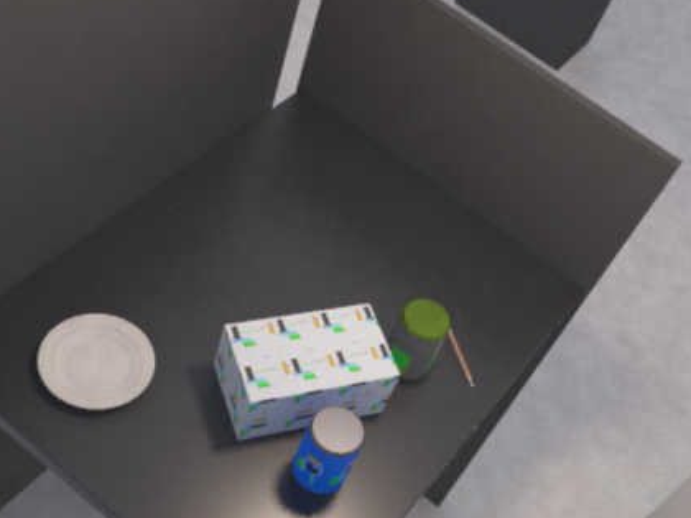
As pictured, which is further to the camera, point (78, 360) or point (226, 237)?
point (226, 237)

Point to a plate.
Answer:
(96,360)

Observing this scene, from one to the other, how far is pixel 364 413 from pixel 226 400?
0.640 feet

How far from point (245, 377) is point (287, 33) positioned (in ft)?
2.410

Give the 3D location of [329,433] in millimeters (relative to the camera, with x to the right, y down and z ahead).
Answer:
(-20, 219, 1287)

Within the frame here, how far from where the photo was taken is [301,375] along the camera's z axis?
1346 mm

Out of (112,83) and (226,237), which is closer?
(112,83)

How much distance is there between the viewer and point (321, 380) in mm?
1348

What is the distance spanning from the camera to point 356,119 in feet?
5.961

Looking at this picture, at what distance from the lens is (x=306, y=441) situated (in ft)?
4.254

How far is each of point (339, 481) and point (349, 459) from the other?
0.201 ft

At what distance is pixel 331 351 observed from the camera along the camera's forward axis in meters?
1.382

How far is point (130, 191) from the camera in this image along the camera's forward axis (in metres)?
1.692

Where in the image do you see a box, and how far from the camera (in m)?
(303, 369), 1.353 m

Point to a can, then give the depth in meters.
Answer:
[418,337], 1.423 meters

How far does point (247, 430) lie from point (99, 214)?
0.493 m

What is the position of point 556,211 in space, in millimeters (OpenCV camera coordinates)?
(343, -78, 1658)

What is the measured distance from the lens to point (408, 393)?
149.0 cm

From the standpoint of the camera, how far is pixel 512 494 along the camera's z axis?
2.395 meters

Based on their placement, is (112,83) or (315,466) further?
(112,83)
